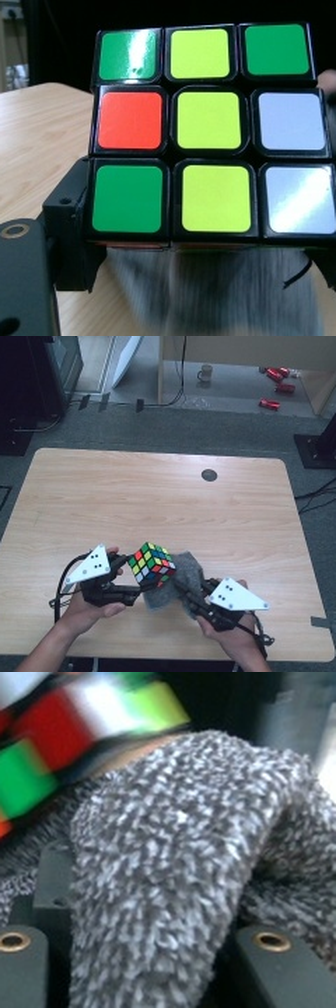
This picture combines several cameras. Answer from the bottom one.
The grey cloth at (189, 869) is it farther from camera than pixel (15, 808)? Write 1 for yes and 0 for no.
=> 0
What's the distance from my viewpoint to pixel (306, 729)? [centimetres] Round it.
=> around 192 centimetres
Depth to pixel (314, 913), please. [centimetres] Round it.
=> around 9 centimetres
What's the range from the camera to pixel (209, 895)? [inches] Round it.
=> around 3 inches
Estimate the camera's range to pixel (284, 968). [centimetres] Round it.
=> around 7 centimetres
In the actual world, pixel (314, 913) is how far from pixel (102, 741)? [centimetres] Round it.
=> around 6 centimetres
